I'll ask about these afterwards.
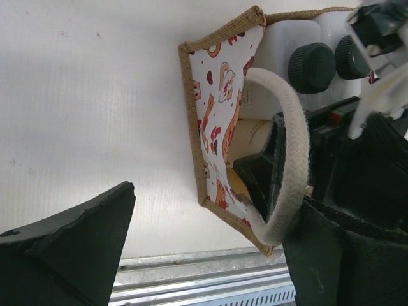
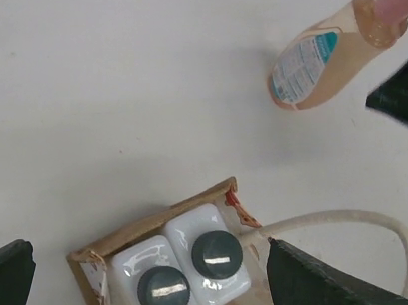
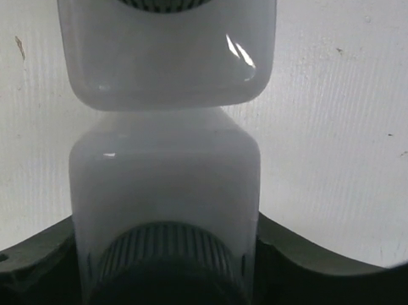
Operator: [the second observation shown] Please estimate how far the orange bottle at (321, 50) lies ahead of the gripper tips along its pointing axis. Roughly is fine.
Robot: roughly 0.32 metres
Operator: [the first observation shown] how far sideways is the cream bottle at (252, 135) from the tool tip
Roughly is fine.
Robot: right by 0.04 metres
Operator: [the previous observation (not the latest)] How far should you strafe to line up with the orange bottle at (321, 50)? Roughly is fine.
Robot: right by 0.18 metres
